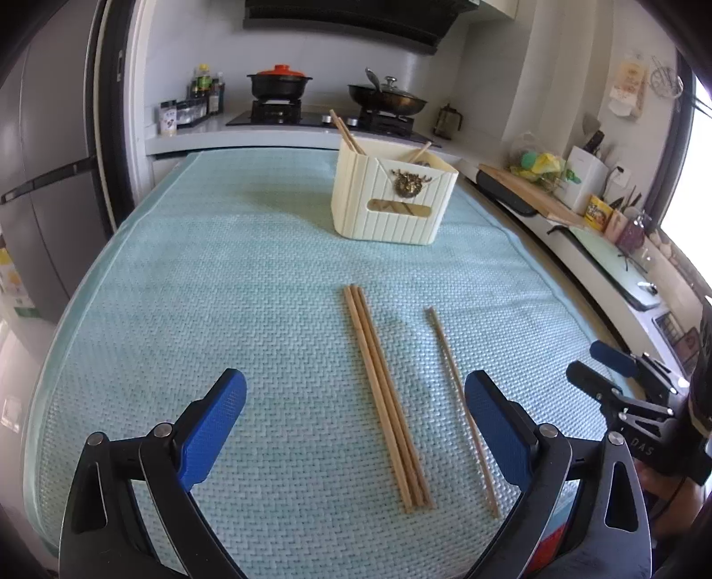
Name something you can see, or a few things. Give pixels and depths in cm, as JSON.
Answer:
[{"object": "cream ribbed utensil box", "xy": [394, 201], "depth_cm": 34.9}, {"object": "pale blue mat", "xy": [223, 290], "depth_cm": 27.3}, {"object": "single chopstick", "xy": [451, 362], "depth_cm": 25.1}]

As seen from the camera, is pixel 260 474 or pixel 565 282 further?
pixel 565 282

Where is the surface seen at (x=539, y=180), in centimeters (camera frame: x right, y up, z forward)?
(70.1, 43.2, 80.0)

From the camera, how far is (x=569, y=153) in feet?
2.329

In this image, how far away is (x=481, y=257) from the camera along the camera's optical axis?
431 mm

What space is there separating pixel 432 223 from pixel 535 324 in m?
0.209

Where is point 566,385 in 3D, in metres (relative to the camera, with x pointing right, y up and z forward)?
(0.260, -0.111, 0.248)

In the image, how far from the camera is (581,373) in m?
0.145

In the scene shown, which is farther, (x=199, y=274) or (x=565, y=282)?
(x=565, y=282)

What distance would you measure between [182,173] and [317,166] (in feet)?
1.074

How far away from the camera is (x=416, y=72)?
0.996 metres

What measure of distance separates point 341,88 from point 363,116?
0.263 m

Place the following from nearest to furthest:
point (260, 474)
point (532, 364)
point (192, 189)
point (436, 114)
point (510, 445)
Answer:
point (510, 445) < point (260, 474) < point (532, 364) < point (192, 189) < point (436, 114)

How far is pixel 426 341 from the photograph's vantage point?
0.872ft

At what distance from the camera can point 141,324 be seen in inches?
8.50

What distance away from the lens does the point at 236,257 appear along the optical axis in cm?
31.6

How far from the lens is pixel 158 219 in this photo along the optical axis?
348 millimetres

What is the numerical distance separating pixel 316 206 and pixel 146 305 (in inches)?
12.21
